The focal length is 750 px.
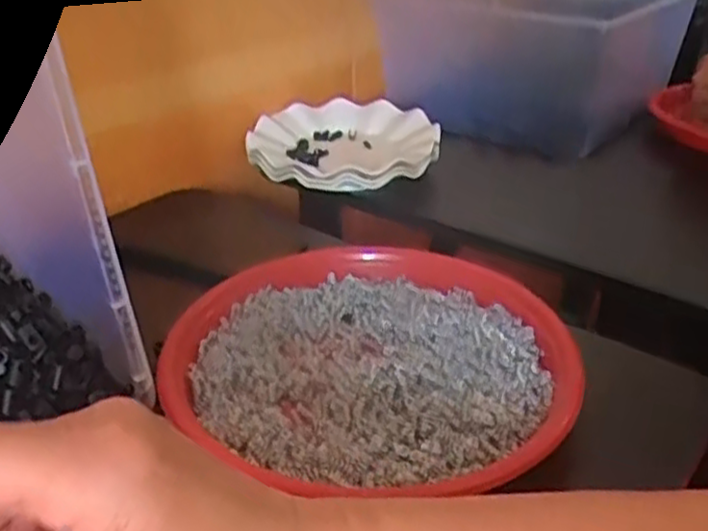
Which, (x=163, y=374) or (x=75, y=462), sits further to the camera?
(x=163, y=374)

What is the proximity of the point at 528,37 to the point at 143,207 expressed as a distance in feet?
1.277

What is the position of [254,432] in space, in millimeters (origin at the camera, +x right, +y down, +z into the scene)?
(-53, 88, 396)

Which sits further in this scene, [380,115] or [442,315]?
[380,115]

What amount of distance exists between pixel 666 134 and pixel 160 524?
713 millimetres

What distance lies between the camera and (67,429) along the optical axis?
21.5 cm

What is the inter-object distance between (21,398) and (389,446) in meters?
0.196

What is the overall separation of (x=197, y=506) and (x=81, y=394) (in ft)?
0.720

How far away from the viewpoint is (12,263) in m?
0.445

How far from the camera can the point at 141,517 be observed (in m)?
0.205

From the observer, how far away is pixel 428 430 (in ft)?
1.306

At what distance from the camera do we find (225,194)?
0.690 meters

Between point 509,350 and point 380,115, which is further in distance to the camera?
point 380,115

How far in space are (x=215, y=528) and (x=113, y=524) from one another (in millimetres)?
28

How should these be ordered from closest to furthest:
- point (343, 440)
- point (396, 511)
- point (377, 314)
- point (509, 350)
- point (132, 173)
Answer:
point (396, 511) < point (343, 440) < point (509, 350) < point (377, 314) < point (132, 173)

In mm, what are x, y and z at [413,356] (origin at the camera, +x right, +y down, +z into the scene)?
(35, 53, 441)

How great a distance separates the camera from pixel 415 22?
81.1 cm

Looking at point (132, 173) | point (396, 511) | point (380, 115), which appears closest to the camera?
point (396, 511)

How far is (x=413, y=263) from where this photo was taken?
0.530m

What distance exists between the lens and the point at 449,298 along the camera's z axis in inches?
19.77

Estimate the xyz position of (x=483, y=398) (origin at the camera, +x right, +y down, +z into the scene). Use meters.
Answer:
(0.072, 0.074, 0.418)

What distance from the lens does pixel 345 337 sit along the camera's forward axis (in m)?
0.484

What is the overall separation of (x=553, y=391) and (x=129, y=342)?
0.235m
